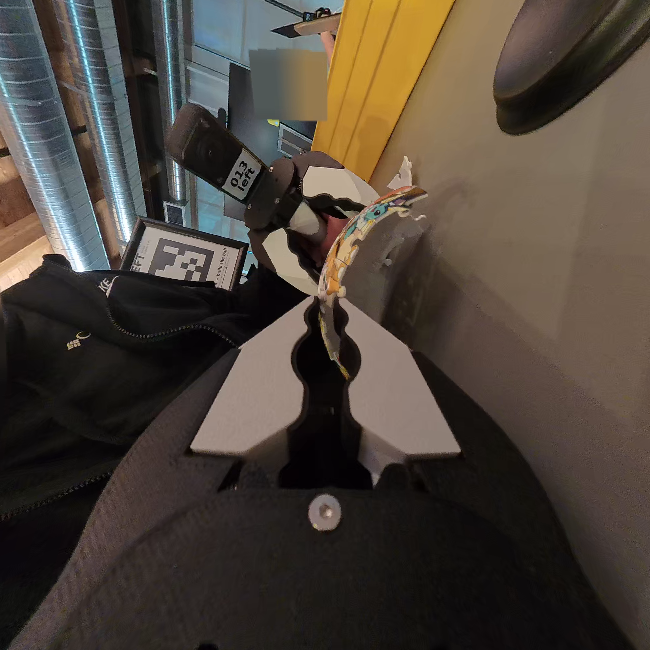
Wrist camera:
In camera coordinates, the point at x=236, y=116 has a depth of 317 cm.
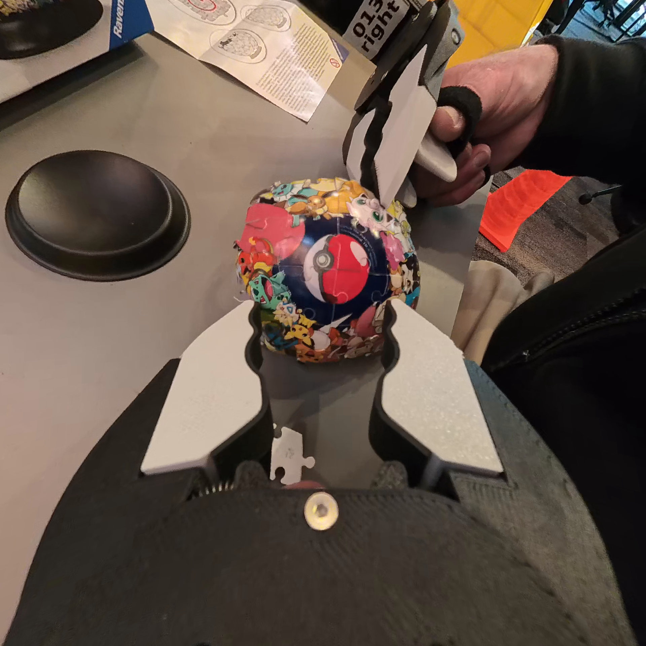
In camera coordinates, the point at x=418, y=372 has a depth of 8 cm.
